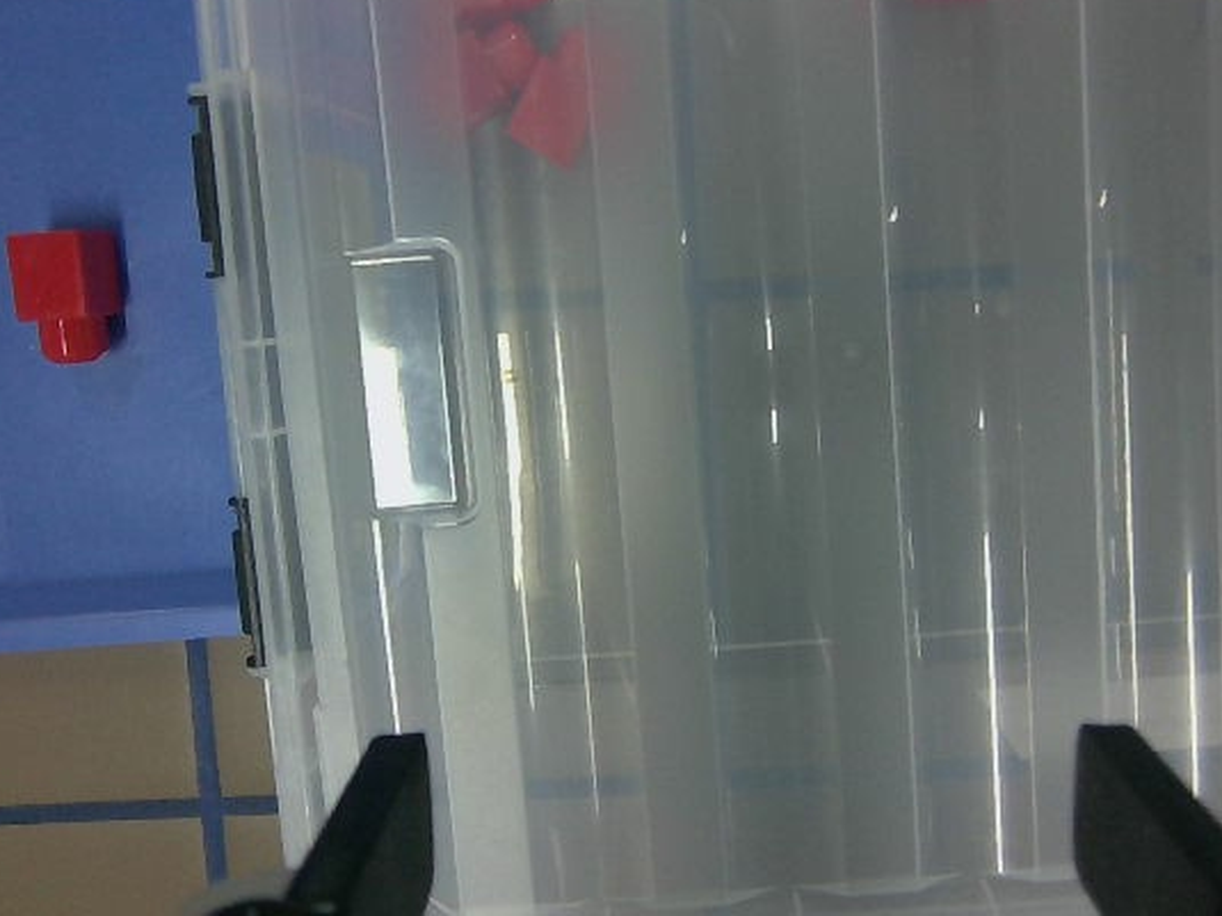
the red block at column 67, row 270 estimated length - 2.3 inches
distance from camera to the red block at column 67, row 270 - 17.8 inches
